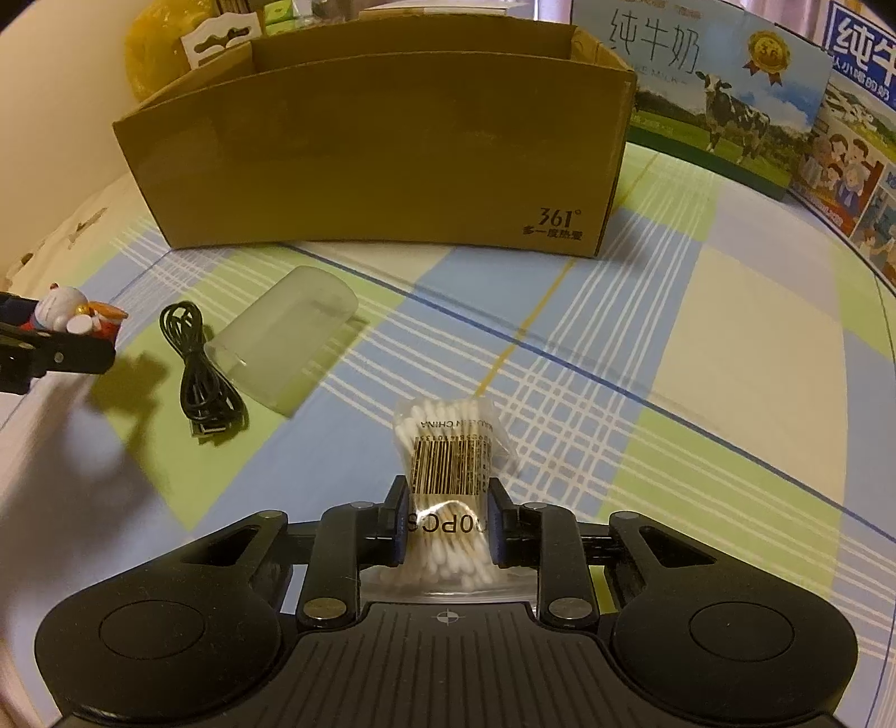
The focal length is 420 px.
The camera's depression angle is 53°.
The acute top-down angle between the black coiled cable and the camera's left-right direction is 53°.
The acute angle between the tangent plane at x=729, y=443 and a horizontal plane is 0°.
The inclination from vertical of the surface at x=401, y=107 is 1°.
